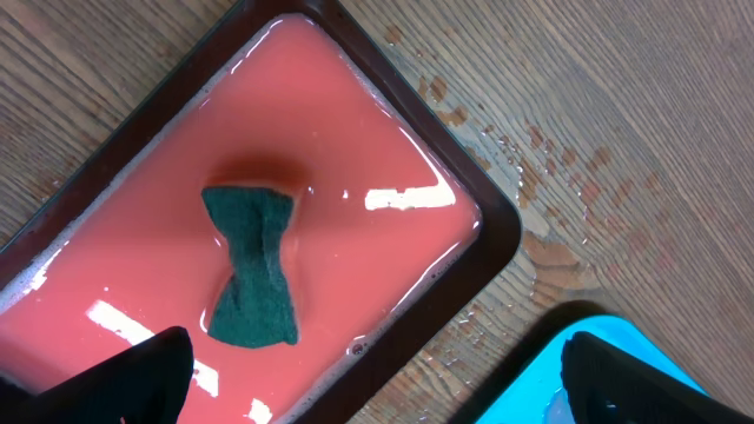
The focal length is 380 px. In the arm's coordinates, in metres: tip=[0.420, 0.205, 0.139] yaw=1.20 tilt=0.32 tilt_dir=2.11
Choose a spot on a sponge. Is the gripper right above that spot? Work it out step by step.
Sponge: pixel (252, 323)
Going straight down, the gripper lands at: (329, 224)
Error right in the image ~ -0.044 m
Error up in the image ~ -0.048 m
Image right, in the arm's axes = (cos(yaw), sin(yaw)) = (cos(1.20), sin(1.20)) = (0.362, 0.932)
Image up, in the arm's axes = (-sin(yaw), cos(yaw)) = (-0.932, 0.362)
Move = error right * image right + error up * image up = -0.044 * (0.362, 0.932) + (-0.048) * (-0.932, 0.362) = (0.029, -0.058) m
Target = tip + move = (0.420, 0.205) + (0.029, -0.058) = (0.449, 0.147) m
Length of the move = sqrt(0.029**2 + (-0.058)**2) = 0.065 m
Lined up (within 0.02 m)? 0.065 >= 0.02, so no
